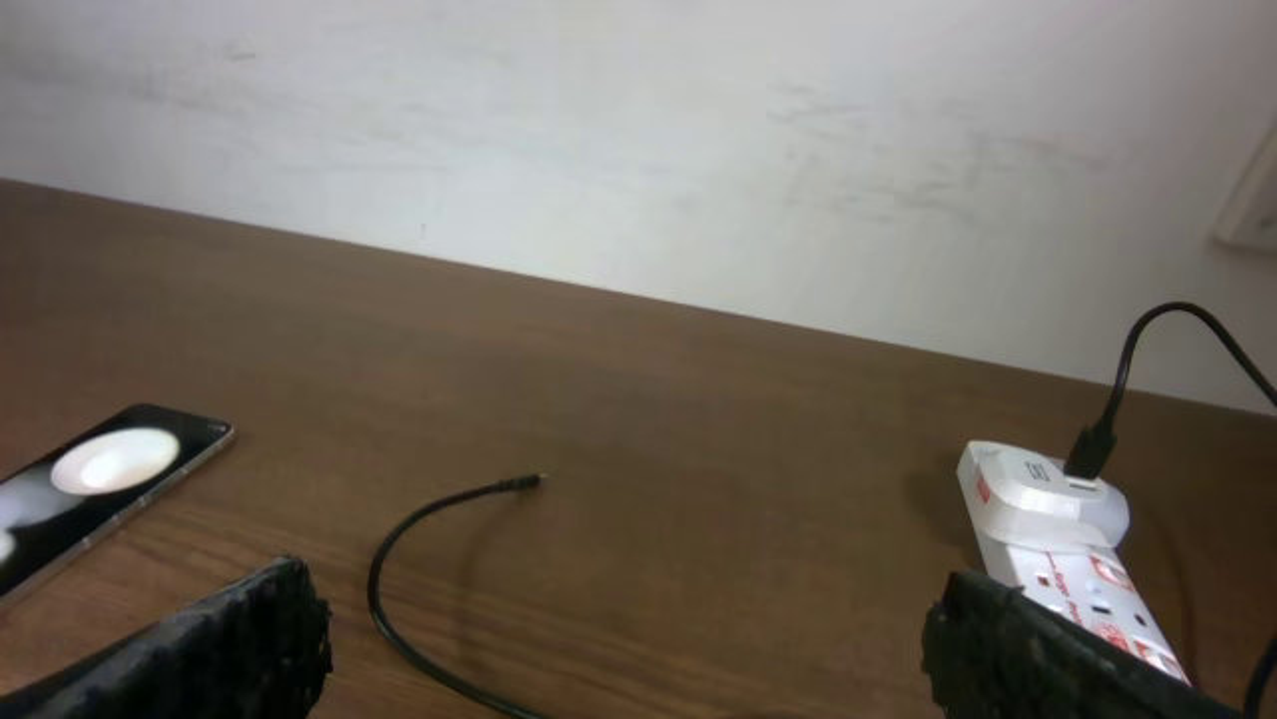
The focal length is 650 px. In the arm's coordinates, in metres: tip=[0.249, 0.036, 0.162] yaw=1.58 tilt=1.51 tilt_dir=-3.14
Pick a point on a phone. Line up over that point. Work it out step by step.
Phone: at (68, 498)
Where the gripper would land: below the picture
Gap right in the picture ≈ -0.270 m
Gap up in the picture ≈ 0.182 m
Picture right, in the arm's axes = (cos(yaw), sin(yaw)) = (cos(1.58), sin(1.58)) = (-0.009, 1.000)
Picture up, in the arm's axes = (-sin(yaw), cos(yaw)) = (-1.000, -0.009)
Move = gap right · picture right + gap up · picture up = -0.270 · (-0.009, 1.000) + 0.182 · (-1.000, -0.009) = (-0.180, -0.272) m
Target = tip + move = (0.249, 0.036) + (-0.180, -0.272) = (0.069, -0.236) m
Distance to move = √((-0.180)² + (-0.272)²) = 0.326 m
Lined up before the move (within 0.02 m)? 0.326 ≥ 0.02, so no
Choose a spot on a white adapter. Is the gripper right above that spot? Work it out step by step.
White adapter: at (1048, 518)
Where the gripper would land: below the picture
Gap right in the picture ≈ 0.224 m
Gap up in the picture ≈ 0.183 m
Picture right, in the arm's axes = (cos(yaw), sin(yaw)) = (cos(1.58), sin(1.58)) = (-0.009, 1.000)
Picture up, in the arm's axes = (-sin(yaw), cos(yaw)) = (-1.000, -0.009)
Move = gap right · picture right + gap up · picture up = 0.224 · (-0.009, 1.000) + 0.183 · (-1.000, -0.009) = (-0.185, 0.222) m
Target = tip + move = (0.249, 0.036) + (-0.185, 0.222) = (0.064, 0.258) m
Distance to move = √((-0.185)² + 0.222²) = 0.289 m
Lined up (within 0.02 m)? 0.289 ≥ 0.02, so no
